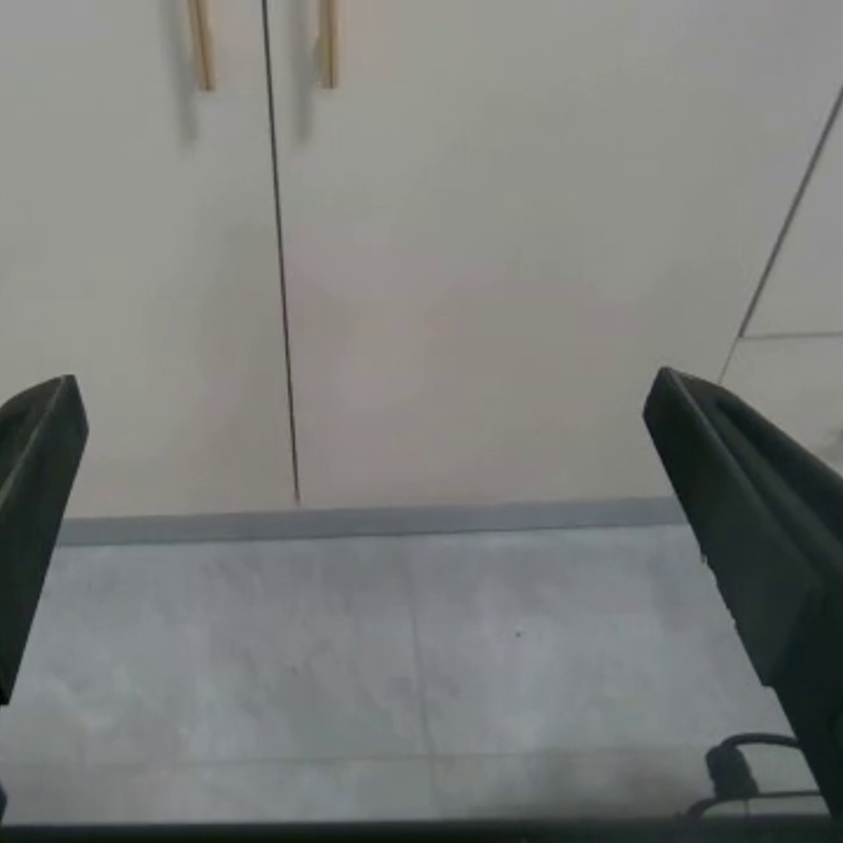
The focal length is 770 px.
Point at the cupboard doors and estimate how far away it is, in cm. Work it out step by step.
Position in the image: (504, 211)
Edges: (286, 252), (769, 252)
Size in the image = 769 - 286 = 483 px
True size ≈ 37.7 cm
Distance = focal length * true size / size in the image = 770 * 37.7 / 483 = 60.1 cm
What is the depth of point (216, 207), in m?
0.55
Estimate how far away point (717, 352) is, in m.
0.66
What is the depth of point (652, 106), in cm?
51.4
